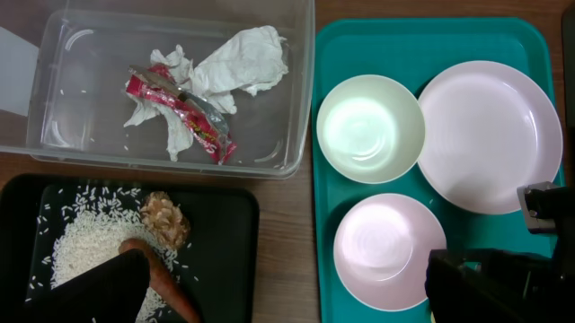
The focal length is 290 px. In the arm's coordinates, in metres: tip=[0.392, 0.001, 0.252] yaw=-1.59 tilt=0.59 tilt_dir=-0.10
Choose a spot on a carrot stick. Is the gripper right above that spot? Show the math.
Carrot stick: pixel (163, 283)
Spot straight below the gripper: (276, 217)
Offset right in the image: about -0.123 m
Offset up in the image: about -0.070 m
Image right, in the arm's axes = (cos(yaw), sin(yaw)) = (cos(-1.59), sin(-1.59)) = (-0.019, -1.000)
Image up, in the arm's axes = (-sin(yaw), cos(yaw)) = (1.000, -0.019)
Move = offset right * image right + offset up * image up = -0.123 * (-0.019, -1.000) + (-0.070) * (1.000, -0.019) = (-0.068, 0.124) m
Goal = tip + move = (0.392, 0.001) + (-0.068, 0.124) = (0.324, 0.125) m
Distance to move = sqrt((-0.068)^2 + 0.124^2) = 0.141 m
Lined up (within 0.02 m)? 0.141 >= 0.02, so no
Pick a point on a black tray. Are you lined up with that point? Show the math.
Black tray: pixel (220, 210)
Spot straight below the gripper: (276, 217)
Offset right in the image: about -0.066 m
Offset up in the image: about 0.009 m
Image right, in the arm's axes = (cos(yaw), sin(yaw)) = (cos(-1.59), sin(-1.59)) = (-0.019, -1.000)
Image up, in the arm's axes = (-sin(yaw), cos(yaw)) = (1.000, -0.019)
Move = offset right * image right + offset up * image up = -0.066 * (-0.019, -1.000) + 0.009 * (1.000, -0.019) = (0.010, 0.066) m
Goal = tip + move = (0.392, 0.001) + (0.010, 0.066) = (0.402, 0.067) m
Distance to move = sqrt(0.010^2 + 0.066^2) = 0.067 m
Lined up (within 0.02 m)? 0.067 >= 0.02, so no
